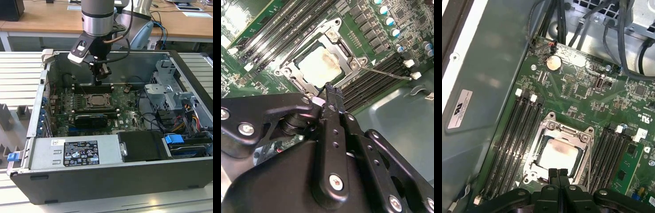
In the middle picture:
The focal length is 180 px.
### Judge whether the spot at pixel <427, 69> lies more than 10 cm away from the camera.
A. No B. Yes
B.

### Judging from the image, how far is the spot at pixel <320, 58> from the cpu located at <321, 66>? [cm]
1.0 cm

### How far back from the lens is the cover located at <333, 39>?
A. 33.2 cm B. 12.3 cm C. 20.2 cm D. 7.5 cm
C.

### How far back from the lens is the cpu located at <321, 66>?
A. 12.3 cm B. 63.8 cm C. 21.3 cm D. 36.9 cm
C.

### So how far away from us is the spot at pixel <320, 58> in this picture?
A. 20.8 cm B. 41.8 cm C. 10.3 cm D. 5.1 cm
A.

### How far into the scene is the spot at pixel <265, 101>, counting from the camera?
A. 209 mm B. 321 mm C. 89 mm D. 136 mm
C.

